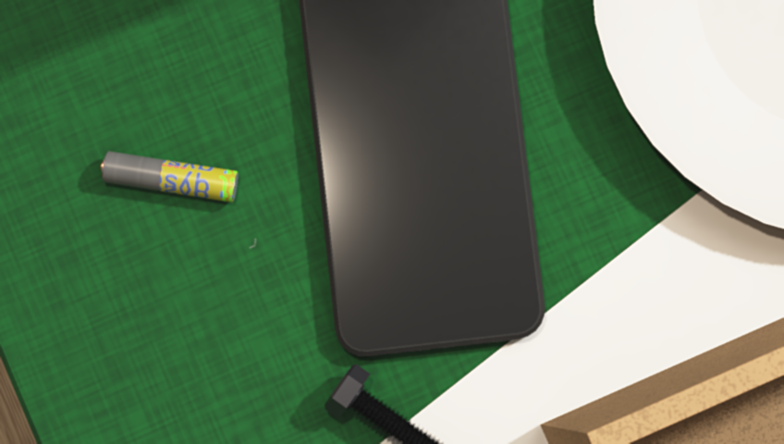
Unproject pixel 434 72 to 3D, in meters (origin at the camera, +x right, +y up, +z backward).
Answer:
(0.014, 0.050, -0.548)

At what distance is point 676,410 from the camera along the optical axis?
0.43m

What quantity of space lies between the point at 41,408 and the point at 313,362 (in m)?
0.09

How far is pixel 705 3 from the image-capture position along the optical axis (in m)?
0.56

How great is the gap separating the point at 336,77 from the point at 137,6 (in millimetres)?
74

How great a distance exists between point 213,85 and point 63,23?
5.5 cm

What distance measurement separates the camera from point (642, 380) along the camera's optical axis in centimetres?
54.0

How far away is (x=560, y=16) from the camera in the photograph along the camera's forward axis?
55.9 cm

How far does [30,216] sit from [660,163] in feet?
0.70

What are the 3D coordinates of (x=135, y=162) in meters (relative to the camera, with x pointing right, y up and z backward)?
(-0.085, 0.020, -0.542)

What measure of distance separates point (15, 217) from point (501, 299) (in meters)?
0.17

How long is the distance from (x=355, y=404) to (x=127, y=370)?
78 millimetres

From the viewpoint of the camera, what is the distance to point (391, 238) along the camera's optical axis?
542 millimetres

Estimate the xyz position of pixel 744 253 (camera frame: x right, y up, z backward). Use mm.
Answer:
(119, -11, -551)

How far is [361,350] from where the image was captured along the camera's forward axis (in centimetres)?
53.8

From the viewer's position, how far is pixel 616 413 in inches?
17.62

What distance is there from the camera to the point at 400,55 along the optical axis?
0.55 metres

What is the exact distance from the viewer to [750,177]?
54.0 cm
